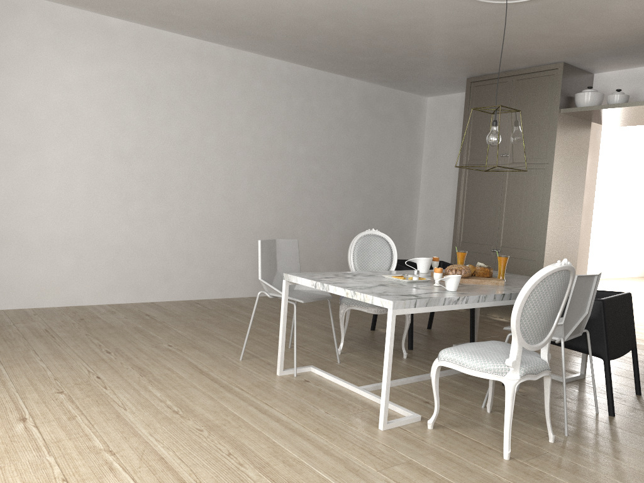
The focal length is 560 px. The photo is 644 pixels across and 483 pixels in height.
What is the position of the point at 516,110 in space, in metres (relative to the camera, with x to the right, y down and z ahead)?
(1.17, -0.79, 3.34)

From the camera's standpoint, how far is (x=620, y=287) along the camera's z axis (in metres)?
8.79

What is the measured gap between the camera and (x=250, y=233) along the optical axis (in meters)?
5.52

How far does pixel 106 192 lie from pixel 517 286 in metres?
3.32

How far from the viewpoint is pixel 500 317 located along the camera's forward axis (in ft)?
17.7

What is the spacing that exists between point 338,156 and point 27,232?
3.16m

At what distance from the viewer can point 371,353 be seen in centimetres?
376

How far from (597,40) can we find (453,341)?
8.37ft

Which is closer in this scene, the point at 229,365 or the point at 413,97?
the point at 229,365

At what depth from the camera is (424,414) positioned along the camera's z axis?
271 cm

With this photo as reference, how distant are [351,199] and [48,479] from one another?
15.6 ft

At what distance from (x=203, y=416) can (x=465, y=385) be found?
1533mm

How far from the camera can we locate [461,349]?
8.11ft

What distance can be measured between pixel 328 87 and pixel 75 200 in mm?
2821

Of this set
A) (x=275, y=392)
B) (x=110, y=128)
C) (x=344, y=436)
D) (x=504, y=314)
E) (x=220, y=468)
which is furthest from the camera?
(x=504, y=314)

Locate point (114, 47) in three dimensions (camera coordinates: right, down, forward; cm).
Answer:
(-171, -159, 458)

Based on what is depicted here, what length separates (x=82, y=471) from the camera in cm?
193

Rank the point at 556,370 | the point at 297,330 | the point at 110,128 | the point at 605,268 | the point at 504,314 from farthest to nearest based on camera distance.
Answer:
the point at 605,268, the point at 504,314, the point at 110,128, the point at 297,330, the point at 556,370

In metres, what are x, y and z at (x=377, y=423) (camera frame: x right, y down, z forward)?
(0.25, 0.83, 2.55)

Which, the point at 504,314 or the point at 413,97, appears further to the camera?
the point at 413,97

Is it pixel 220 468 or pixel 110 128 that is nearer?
pixel 220 468

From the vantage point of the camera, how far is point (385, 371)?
2465 millimetres

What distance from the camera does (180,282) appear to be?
5125 millimetres
